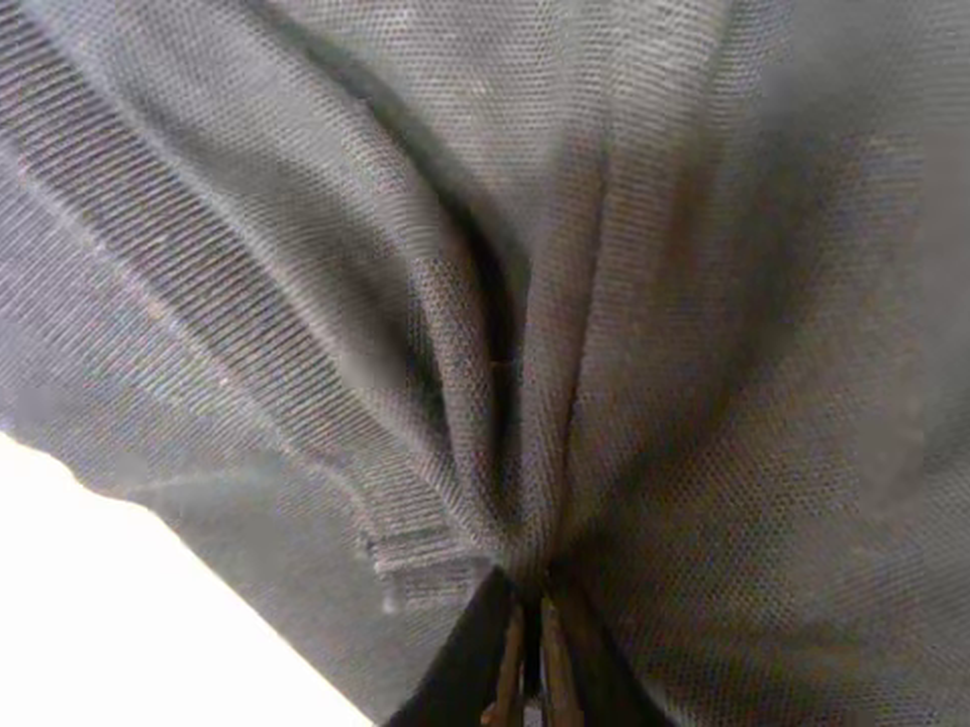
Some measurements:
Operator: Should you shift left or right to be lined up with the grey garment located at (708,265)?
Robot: Right.
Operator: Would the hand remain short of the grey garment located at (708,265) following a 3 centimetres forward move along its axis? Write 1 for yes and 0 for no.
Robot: 0
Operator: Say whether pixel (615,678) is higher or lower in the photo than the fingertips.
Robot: Lower.
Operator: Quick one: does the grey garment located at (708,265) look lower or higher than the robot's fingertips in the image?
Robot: Higher.
